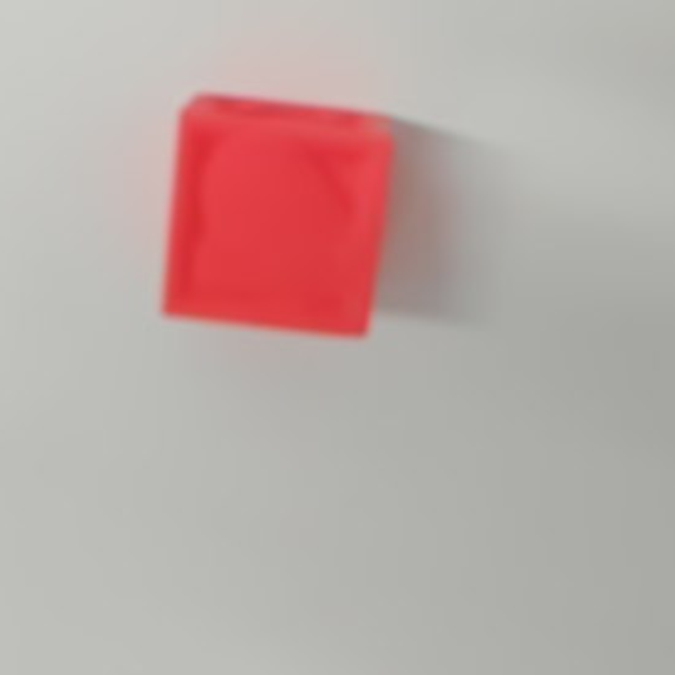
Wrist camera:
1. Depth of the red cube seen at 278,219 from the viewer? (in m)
0.315m
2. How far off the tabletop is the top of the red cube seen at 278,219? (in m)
0.050m
